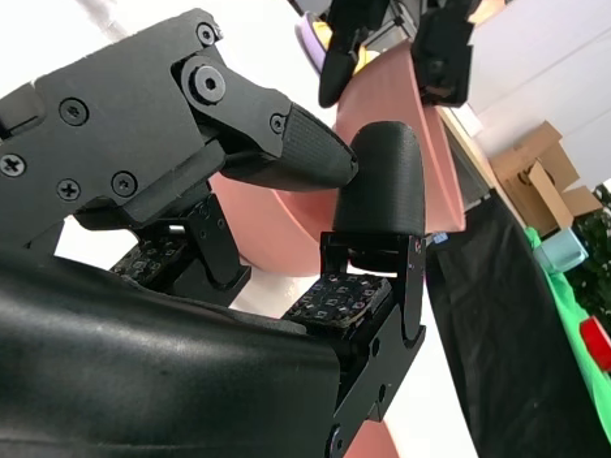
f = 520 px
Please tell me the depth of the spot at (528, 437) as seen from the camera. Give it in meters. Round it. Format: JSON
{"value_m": 0.81}
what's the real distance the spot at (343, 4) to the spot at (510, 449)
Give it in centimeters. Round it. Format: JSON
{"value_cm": 78}
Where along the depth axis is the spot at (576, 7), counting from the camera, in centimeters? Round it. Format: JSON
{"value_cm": 194}
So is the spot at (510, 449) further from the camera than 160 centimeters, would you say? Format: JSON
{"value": false}
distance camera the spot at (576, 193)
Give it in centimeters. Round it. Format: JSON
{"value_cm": 221}
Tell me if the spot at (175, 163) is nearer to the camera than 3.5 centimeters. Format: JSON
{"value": false}
